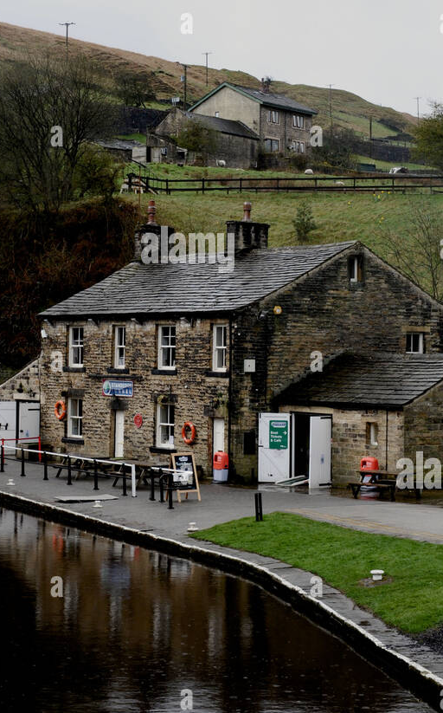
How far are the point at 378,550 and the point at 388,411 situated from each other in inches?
353

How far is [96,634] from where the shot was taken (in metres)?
16.8

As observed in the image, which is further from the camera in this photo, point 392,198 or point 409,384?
point 392,198

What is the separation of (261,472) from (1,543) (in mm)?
9195

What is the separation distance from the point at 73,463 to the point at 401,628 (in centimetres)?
2165

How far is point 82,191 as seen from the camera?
197 ft

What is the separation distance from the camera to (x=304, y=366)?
32999 mm

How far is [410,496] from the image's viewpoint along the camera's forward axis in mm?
28727

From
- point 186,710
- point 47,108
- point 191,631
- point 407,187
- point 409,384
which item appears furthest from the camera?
point 407,187

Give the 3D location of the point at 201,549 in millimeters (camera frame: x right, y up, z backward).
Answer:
(-402, -3767, -22598)

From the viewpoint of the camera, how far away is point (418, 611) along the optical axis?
55.3 ft

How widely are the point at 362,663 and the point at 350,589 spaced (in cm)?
334

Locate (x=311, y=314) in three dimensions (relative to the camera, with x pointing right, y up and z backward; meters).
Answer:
(2.59, 1.21, -33.08)

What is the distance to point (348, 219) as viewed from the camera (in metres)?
62.6

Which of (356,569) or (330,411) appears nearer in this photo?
(356,569)

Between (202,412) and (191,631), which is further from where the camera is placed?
(202,412)

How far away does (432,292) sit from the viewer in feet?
158

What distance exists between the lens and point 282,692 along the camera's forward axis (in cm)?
1405

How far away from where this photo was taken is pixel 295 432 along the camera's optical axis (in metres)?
32.2

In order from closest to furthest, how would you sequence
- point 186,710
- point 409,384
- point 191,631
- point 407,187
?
1. point 186,710
2. point 191,631
3. point 409,384
4. point 407,187

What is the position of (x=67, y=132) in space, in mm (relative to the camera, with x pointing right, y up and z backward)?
(-7885, 11394, -57574)

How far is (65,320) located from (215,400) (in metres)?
8.47

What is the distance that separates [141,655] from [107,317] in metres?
21.7
